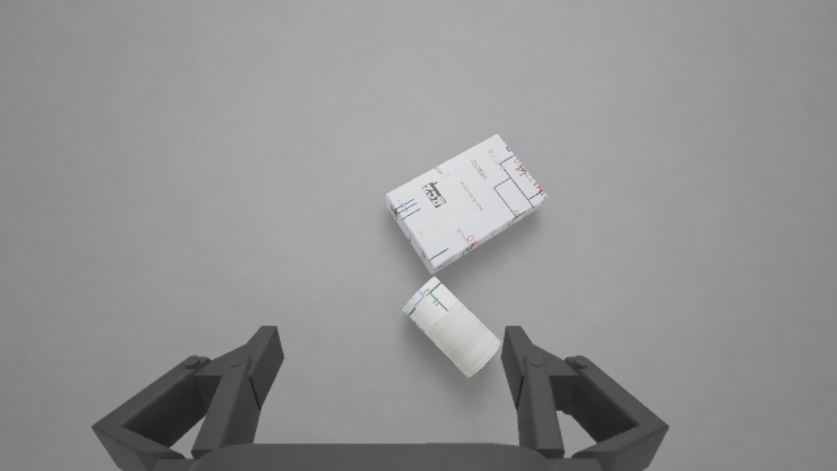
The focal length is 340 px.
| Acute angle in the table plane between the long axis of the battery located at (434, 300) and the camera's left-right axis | 45 degrees |
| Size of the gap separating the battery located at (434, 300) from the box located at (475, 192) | 4mm |
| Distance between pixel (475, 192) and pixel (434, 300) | 72mm |
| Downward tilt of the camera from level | 71 degrees |
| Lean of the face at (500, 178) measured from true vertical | 90 degrees |
